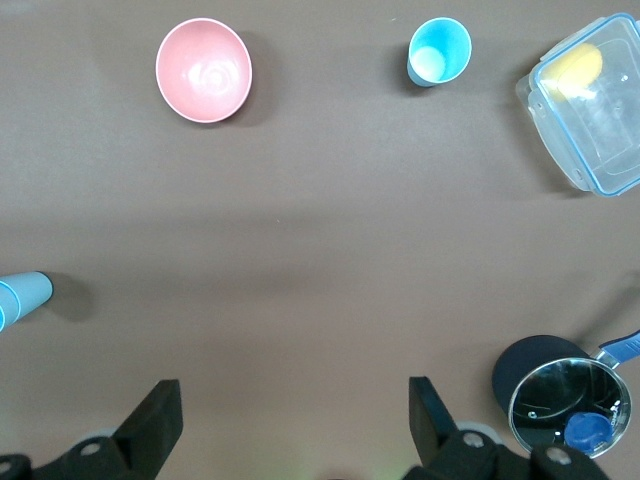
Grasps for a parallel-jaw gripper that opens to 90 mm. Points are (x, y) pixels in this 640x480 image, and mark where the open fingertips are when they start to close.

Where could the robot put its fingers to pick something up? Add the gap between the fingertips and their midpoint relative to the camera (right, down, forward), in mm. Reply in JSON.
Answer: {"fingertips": [[408, 84], [422, 69]], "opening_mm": 26, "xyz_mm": [128, -226, 529]}

